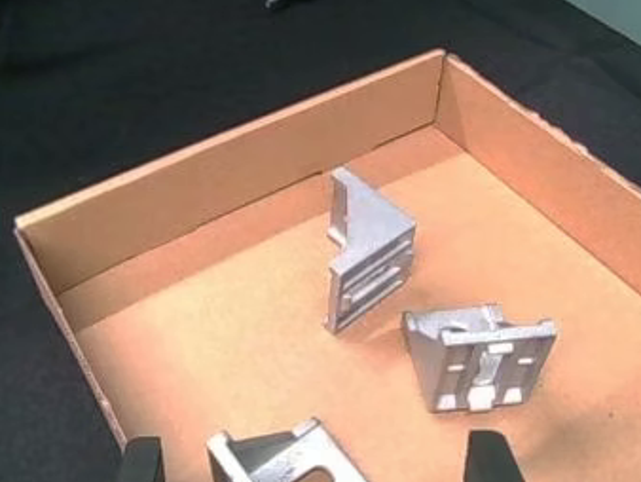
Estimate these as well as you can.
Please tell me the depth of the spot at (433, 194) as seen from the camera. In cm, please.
About 33.2 centimeters.
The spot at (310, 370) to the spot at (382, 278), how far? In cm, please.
Best guess: 4.3 centimeters.
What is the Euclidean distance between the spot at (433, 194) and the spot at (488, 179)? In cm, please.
Straight line: 2.8 centimeters.
